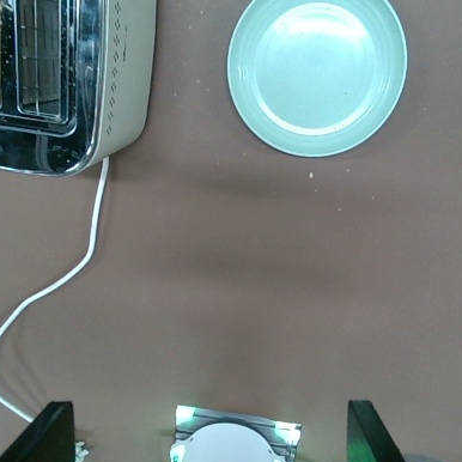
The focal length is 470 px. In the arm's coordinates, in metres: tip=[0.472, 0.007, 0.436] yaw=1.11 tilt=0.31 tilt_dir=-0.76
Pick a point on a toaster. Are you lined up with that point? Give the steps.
Toaster: pixel (77, 1)
Where the gripper would land: (265, 151)
Gap right in the picture: about -0.140 m
Gap up in the picture: about 0.157 m
Picture right, in the arm's axes = (cos(yaw), sin(yaw)) = (cos(1.11), sin(1.11)) = (0.445, 0.896)
Picture up, in the arm's axes = (-sin(yaw), cos(yaw)) = (-0.896, 0.445)
Move = gap right * picture right + gap up * picture up = -0.140 * (0.445, 0.896) + 0.157 * (-0.896, 0.445) = (-0.203, -0.056) m
New position = tip + move = (0.472, 0.007) + (-0.203, -0.056) = (0.269, -0.049) m
Length of the move = sqrt((-0.203)^2 + (-0.056)^2) = 0.211 m
Lined up (within 0.02 m)? 0.211 >= 0.02, so no
